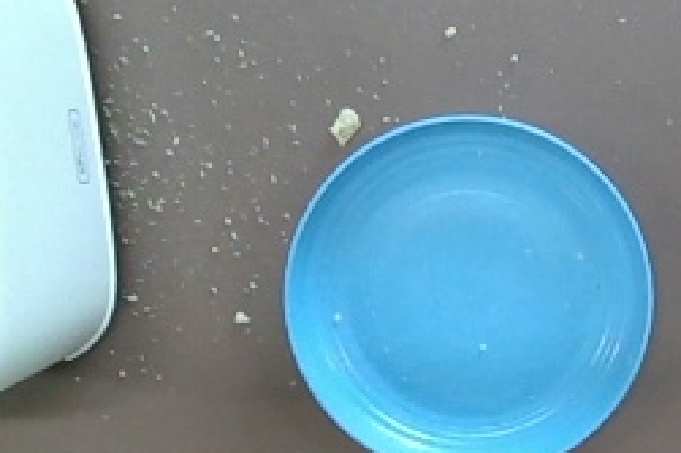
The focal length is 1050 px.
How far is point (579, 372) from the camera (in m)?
0.590
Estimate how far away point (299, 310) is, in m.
0.563
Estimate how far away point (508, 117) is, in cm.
57.0
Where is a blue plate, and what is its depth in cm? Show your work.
Pixel: (470, 278)
Endpoints: (286, 297), (652, 297)
Size in the image = 652 - 286 = 366 px
Real size ≈ 19.7 cm
Depth = focal length * real size / size in the image = 1050 * 19.7 / 366 = 56.5 cm
